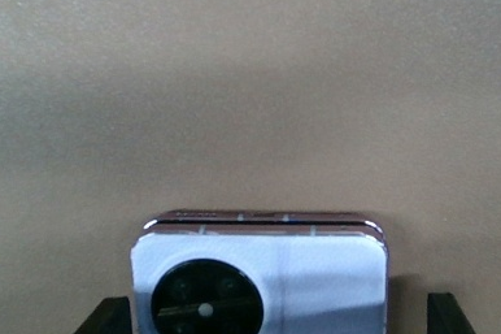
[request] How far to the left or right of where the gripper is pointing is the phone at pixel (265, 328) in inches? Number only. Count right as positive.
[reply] -0.1
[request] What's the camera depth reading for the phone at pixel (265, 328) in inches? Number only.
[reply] 5.5
